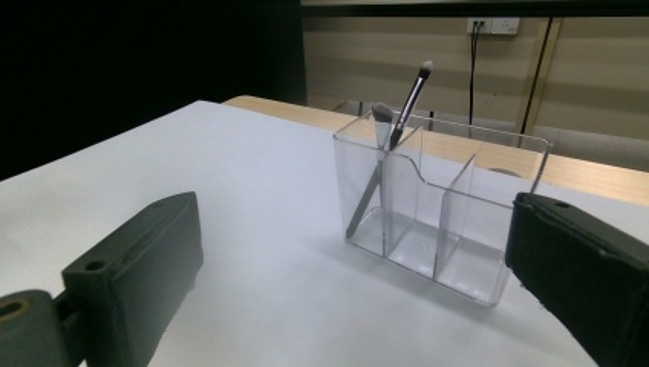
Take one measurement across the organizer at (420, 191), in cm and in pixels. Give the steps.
Physical span ≈ 11.2 cm
Edge pixels: (402, 265), (448, 122)
Apparent span = √((448 − 402)² + (265 − 122)²) = 150 px
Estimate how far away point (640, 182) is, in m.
0.340
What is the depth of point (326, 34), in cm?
165.8
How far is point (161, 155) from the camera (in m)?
0.466
